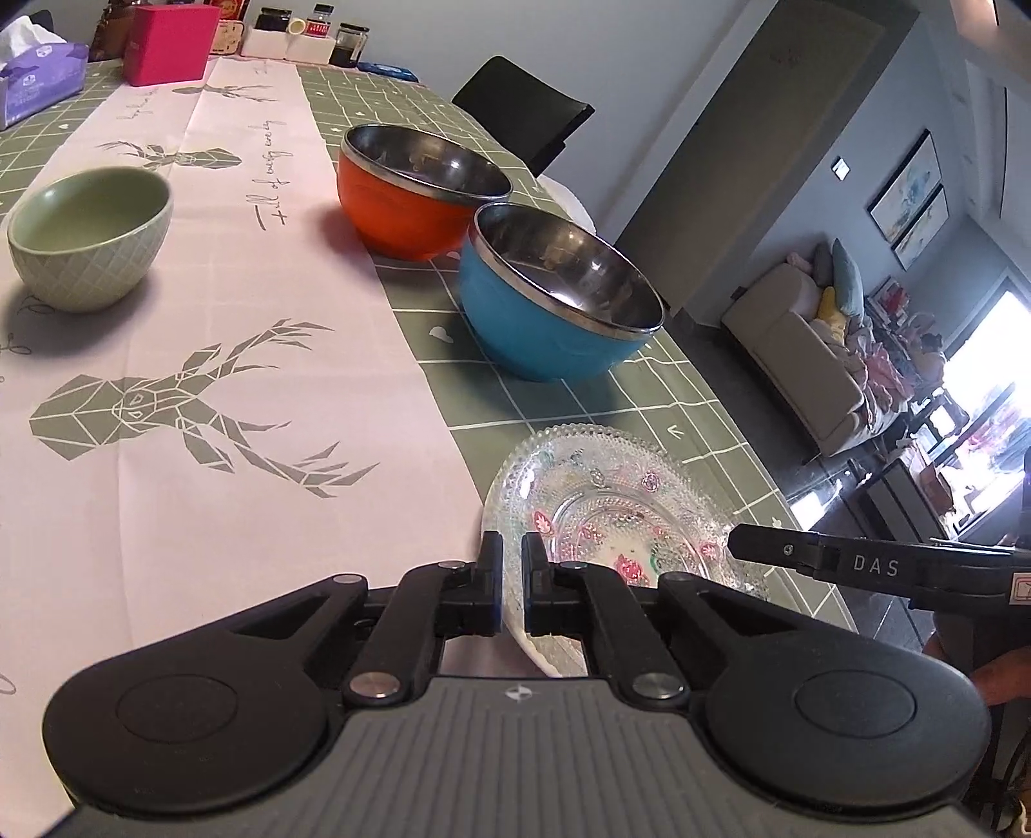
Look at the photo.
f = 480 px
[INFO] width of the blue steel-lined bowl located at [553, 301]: 109 mm
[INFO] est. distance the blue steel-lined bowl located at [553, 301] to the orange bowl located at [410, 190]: 120 mm
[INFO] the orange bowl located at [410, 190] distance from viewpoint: 258 mm
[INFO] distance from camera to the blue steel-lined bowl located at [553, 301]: 225 mm
